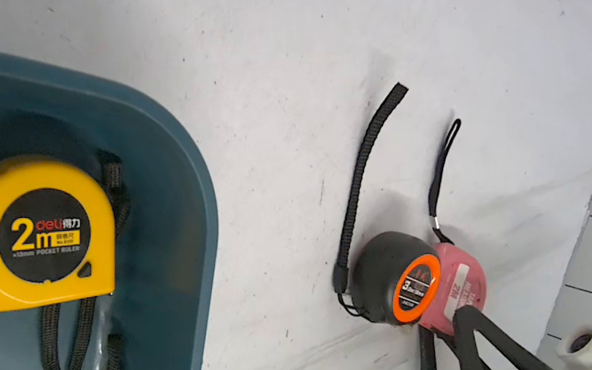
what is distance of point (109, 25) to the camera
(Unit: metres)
~0.205 metres.
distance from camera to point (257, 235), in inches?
~11.2 inches.
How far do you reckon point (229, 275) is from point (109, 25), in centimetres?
~13.7 centimetres.
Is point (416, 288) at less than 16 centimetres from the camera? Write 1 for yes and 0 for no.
0
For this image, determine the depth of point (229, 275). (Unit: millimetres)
~274 millimetres.
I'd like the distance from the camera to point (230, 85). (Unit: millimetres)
~255 millimetres.
